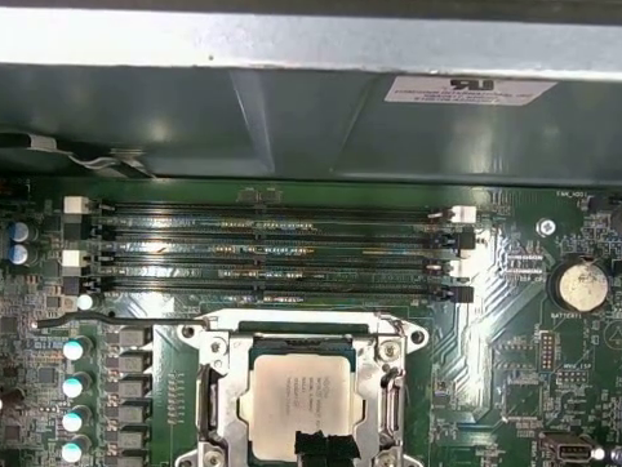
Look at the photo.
1. Guess how far the cpu at (302, 397) is from the lens. A rough figure will do.
0.20 m
2. Figure out the depth difference between the motherboard at (502, 372) and the closer surface at (222, 18)
A rough figure will do.
0.15 m
3. Of the two, the coin battery at (581, 285) and the surface at (324, 462), which one is farther back?
The coin battery at (581, 285)
4. What's the range from the camera to the surface at (275, 419)? A rough figure will do.
0.20 m
